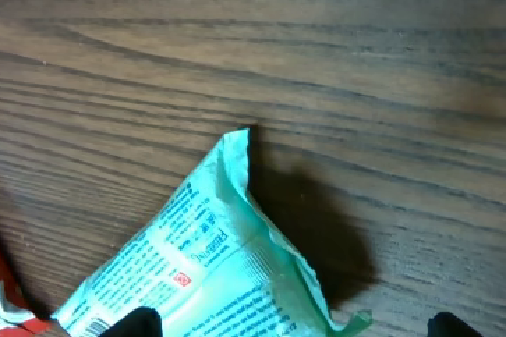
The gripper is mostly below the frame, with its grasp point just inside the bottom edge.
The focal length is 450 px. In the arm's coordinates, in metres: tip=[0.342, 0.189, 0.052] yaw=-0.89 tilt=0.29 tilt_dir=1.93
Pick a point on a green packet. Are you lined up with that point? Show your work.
Green packet: pixel (208, 266)
Spot straight below the gripper: (349, 215)
Error right in the image ≈ -0.041 m
Error up in the image ≈ -0.013 m
Image right, in the arm's axes = (cos(yaw), sin(yaw)) = (cos(-0.89), sin(-0.89)) = (0.629, -0.777)
Image up, in the arm's axes = (-sin(yaw), cos(yaw)) = (0.777, 0.629)
Move = error right × image right + error up × image up = -0.041 × (0.629, -0.777) + (-0.013) × (0.777, 0.629) = (-0.036, 0.024) m
Target = tip + move = (0.342, 0.189) + (-0.036, 0.024) = (0.306, 0.213) m
Length of the move = √((-0.036)² + 0.024²) = 0.043 m
Lined up (within 0.02 m)? 0.043 ≥ 0.02, so no
